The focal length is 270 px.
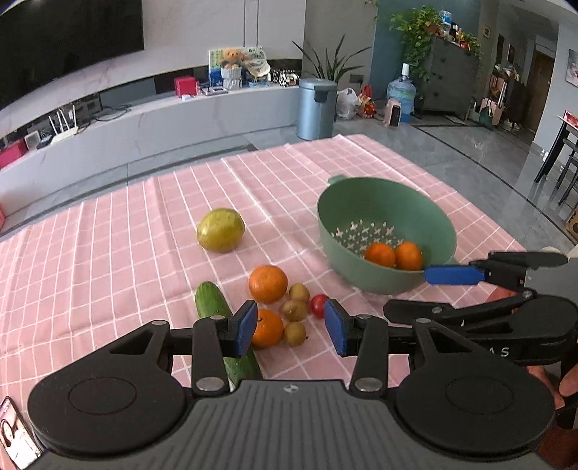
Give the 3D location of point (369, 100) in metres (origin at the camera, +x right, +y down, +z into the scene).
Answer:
(0.715, -1.274, 2.121)

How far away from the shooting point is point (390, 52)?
2.070 m

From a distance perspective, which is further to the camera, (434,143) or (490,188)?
(434,143)

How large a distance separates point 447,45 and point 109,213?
3.200m

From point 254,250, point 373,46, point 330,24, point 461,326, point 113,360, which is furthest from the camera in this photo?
point 373,46

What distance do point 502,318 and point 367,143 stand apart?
2.325 feet

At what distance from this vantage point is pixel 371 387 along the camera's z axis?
2.39 inches

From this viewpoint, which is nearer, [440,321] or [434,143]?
[440,321]

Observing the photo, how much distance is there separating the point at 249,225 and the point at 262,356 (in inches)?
8.94

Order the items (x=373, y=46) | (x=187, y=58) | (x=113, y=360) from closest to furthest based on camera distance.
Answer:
1. (x=113, y=360)
2. (x=187, y=58)
3. (x=373, y=46)

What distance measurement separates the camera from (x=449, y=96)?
2402mm

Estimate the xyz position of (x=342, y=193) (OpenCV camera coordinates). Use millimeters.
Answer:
(81, -75, 406)

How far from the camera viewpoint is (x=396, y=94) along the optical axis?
6.810 ft

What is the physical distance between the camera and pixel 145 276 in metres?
0.353

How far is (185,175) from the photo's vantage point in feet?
1.821

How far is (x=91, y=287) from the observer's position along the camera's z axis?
0.327 m

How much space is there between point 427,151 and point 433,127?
2.526 ft

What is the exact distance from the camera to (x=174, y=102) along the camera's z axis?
143.2 centimetres

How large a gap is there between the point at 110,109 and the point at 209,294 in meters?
1.851

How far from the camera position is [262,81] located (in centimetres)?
170.8

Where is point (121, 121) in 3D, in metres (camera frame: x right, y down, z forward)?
(-1.014, -0.726, 1.276)

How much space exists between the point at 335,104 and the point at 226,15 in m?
1.016

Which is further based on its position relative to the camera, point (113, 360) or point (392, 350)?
point (392, 350)
